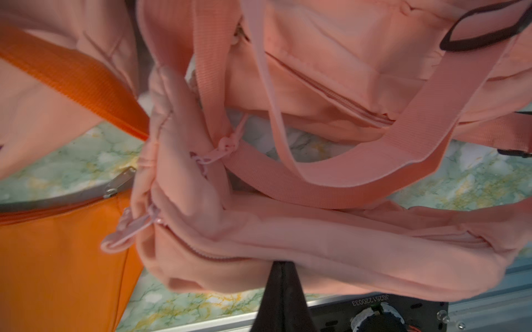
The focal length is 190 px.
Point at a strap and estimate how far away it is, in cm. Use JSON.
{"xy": [74, 74], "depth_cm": 11.4}
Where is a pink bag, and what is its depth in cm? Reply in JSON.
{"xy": [342, 61], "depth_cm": 12.9}
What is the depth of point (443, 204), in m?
0.23
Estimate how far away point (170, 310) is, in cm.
21.4
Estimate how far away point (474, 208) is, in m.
0.24
